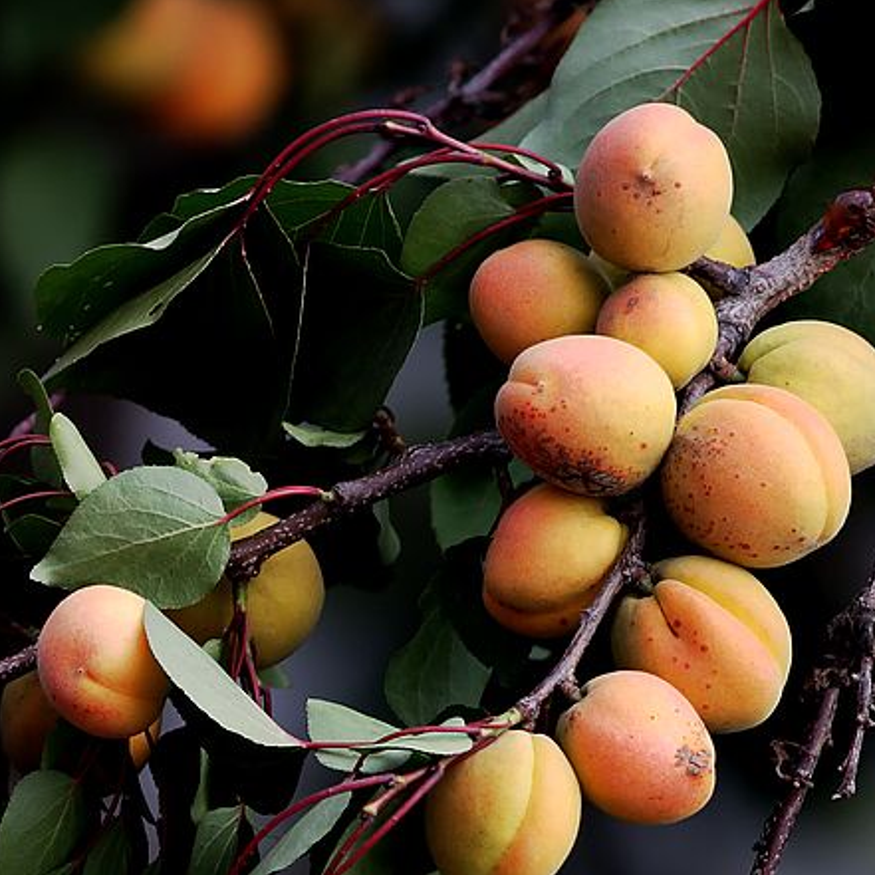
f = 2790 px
What's the range from the camera to the point at [663, 312]?
1. 64.8 cm
2. 298.3 cm
3. 139.1 cm
4. 640.0 cm
1.
Checking: how far is the ripe apricot at [756, 477] from my camera right now?
1. 62.6 cm
2. 32.5 cm
1.
what depth is the apricot at [709, 639] at
1. 94.1 cm
2. 28.2 cm
3. 42.1 cm
4. 63.0 cm
4.
